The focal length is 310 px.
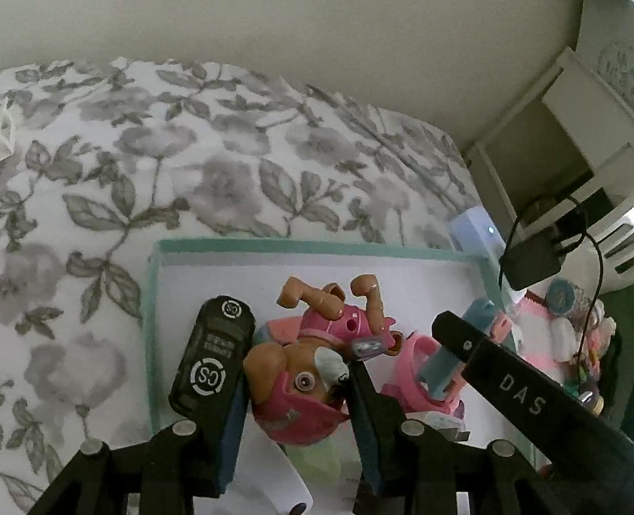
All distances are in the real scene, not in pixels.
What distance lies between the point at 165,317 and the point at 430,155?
1.224 feet

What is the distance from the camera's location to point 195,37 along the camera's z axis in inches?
12.05

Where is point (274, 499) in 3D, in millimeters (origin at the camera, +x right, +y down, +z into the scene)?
(-17, 106, 106)

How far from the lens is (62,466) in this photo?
0.330 ft

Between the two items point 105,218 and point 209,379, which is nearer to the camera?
point 209,379

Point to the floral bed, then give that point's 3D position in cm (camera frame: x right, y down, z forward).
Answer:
(67, 195), at (-18.2, -5.2, 17.4)

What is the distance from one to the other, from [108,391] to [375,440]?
0.150 metres

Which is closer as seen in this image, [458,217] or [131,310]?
[131,310]

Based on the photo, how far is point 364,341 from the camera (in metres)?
0.123

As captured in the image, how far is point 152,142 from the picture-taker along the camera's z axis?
0.737 ft

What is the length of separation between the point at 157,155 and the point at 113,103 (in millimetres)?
97

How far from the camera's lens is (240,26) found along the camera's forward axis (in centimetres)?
30.9

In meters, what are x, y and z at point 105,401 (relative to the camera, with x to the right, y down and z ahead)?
(-0.119, 0.079, 0.132)

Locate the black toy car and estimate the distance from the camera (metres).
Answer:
(212, 353), 0.144 metres

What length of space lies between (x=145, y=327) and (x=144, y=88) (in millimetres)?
259

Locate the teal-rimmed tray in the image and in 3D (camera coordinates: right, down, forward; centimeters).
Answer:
(151, 348), at (-8.4, 4.5, 13.8)

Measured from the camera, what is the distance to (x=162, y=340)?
16.0 centimetres

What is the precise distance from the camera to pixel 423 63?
38.2 cm

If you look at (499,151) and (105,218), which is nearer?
(105,218)

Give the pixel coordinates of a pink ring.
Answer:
[410, 378]

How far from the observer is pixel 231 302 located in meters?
0.173
